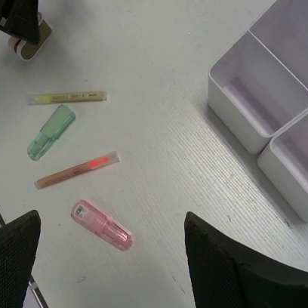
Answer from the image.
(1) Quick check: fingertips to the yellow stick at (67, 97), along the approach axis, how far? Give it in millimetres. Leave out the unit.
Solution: 268
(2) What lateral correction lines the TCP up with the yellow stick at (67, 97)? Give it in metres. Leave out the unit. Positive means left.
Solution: 0.073
